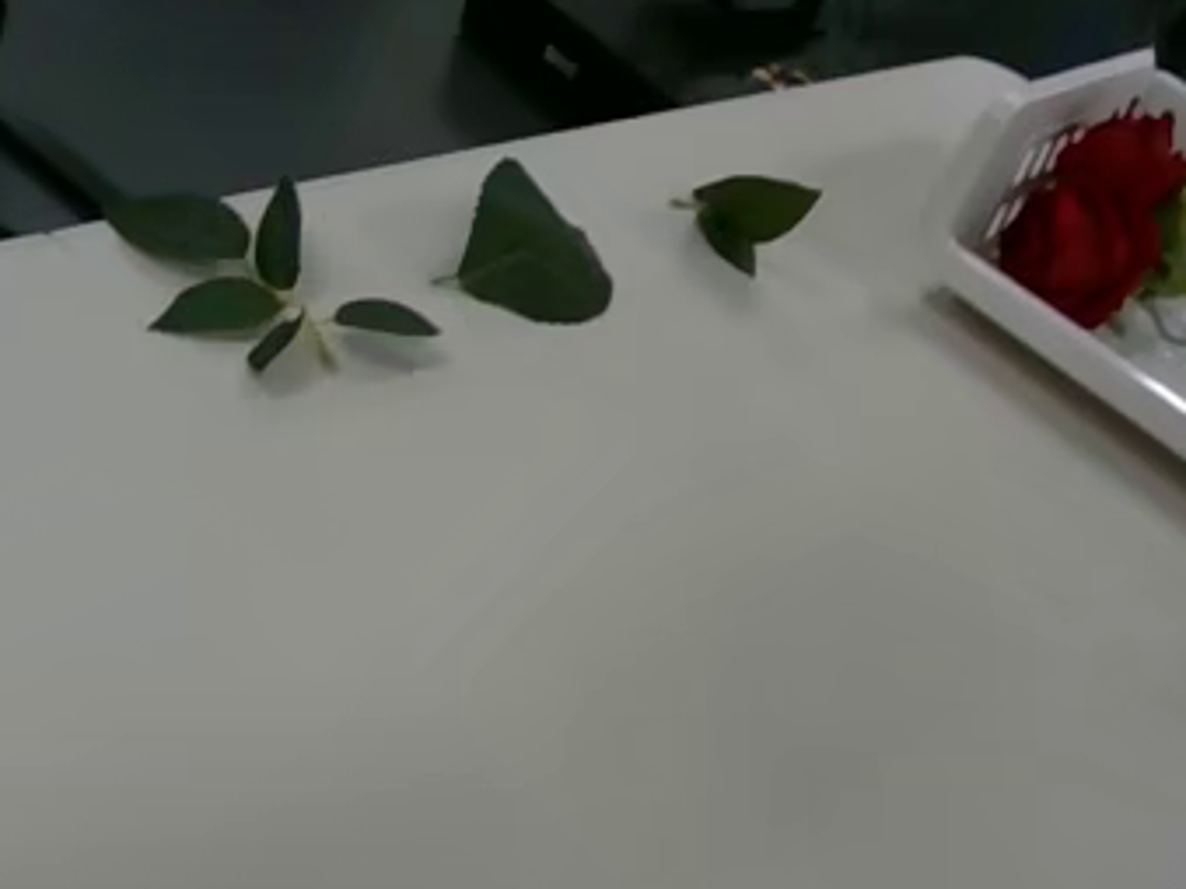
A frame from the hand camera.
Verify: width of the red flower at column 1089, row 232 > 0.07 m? yes
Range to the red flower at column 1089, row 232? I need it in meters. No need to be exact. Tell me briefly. Approximately 0.80 m.
